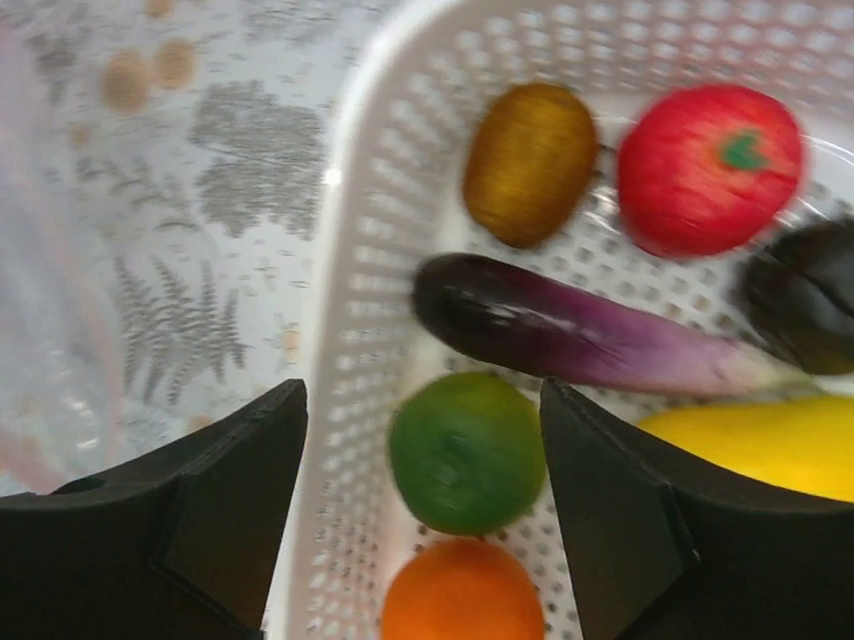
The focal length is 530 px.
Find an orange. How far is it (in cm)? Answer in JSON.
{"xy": [463, 590], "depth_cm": 22.3}
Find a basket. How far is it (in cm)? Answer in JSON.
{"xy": [443, 56], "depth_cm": 19.2}
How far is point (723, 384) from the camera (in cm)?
20.7
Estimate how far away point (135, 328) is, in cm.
34.8
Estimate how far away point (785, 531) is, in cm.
4.8
